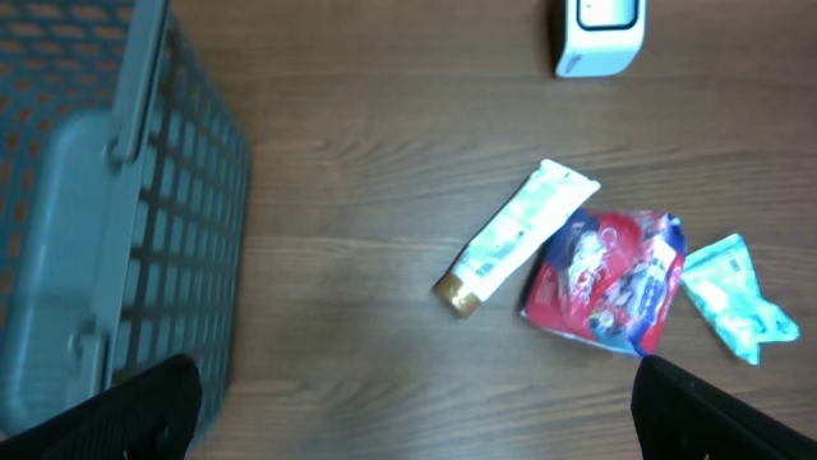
Ignoring sideways offset, the grey plastic basket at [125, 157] is ahead of the fingertips along the approach axis by 13.9 cm.
The left/right displacement of the grey plastic basket relative to the tool tip is 14.8 cm to the left.
